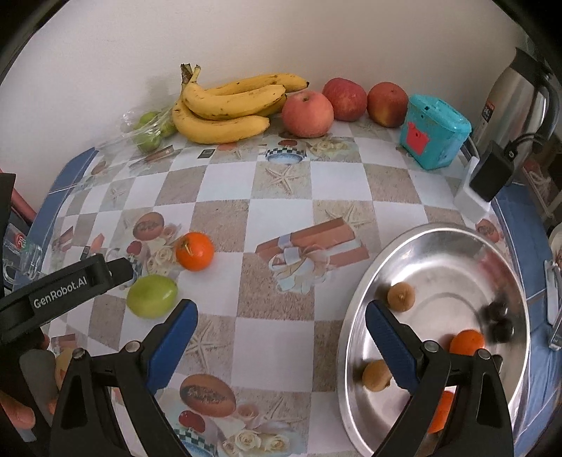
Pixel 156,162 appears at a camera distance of 290 millimetres.
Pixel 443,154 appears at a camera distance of 205 millimetres.
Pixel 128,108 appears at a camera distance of 337 millimetres.
